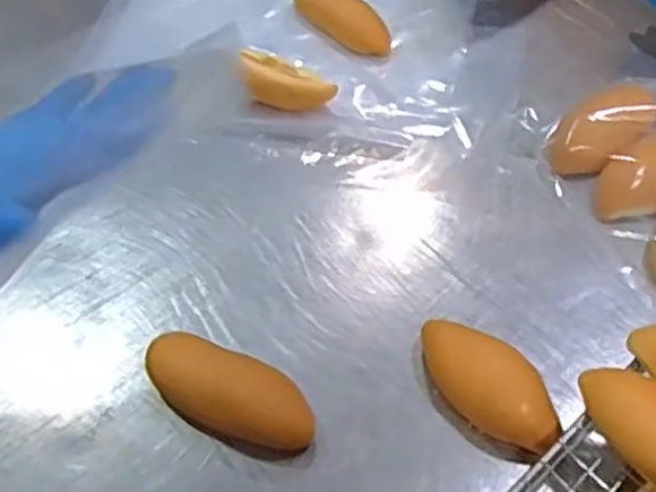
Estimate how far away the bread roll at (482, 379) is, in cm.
63.8
